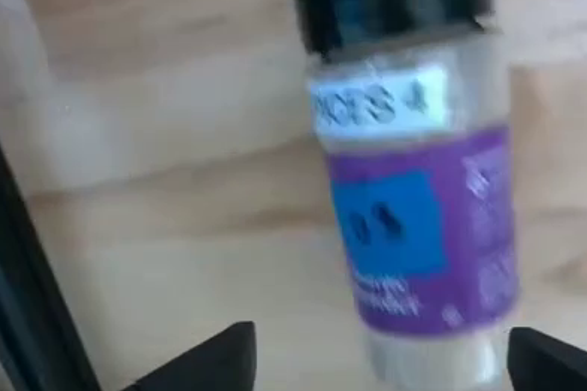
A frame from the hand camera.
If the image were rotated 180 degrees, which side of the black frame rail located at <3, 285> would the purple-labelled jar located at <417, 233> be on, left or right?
left
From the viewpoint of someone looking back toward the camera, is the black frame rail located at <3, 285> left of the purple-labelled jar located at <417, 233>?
no
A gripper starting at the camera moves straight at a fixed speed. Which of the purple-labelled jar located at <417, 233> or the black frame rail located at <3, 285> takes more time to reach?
the black frame rail
